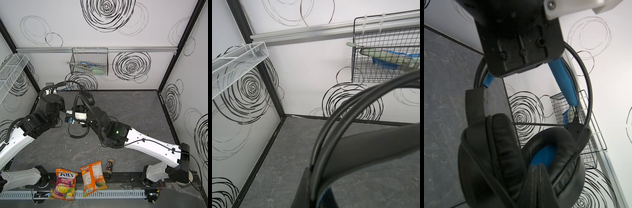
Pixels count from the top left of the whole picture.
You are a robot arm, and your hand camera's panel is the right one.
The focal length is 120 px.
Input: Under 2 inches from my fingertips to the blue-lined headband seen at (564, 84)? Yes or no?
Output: No.
